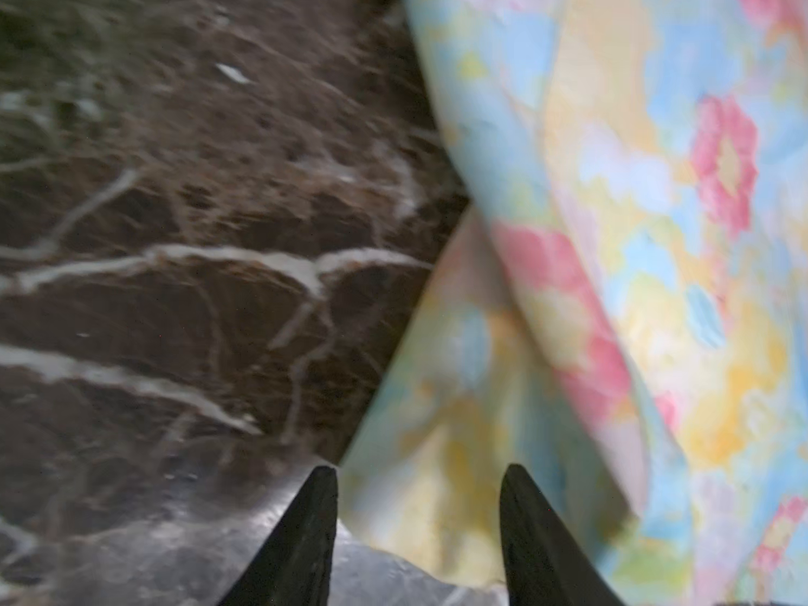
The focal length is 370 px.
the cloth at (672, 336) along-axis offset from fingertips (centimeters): 4.6
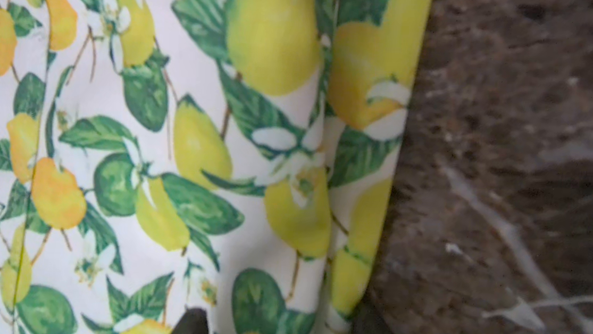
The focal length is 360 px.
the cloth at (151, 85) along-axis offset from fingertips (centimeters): 2.5
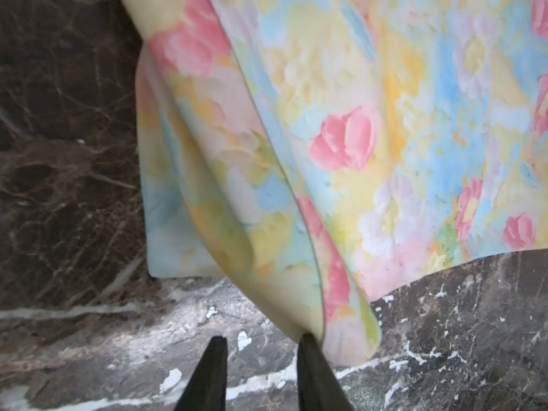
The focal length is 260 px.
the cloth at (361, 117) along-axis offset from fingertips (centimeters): 6.8
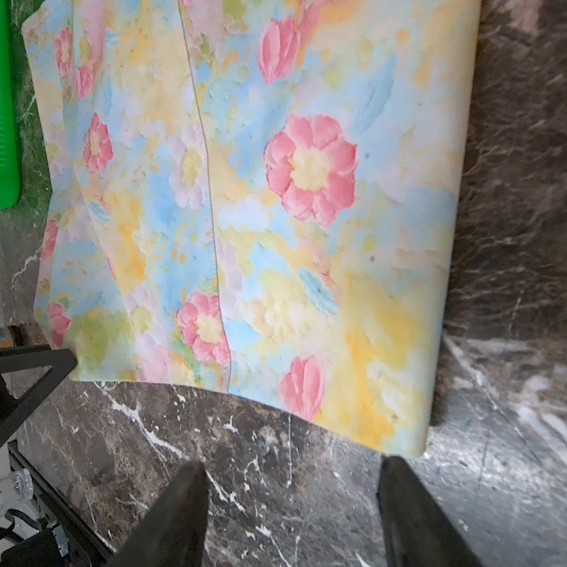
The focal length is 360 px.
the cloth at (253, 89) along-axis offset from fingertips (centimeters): 13.3
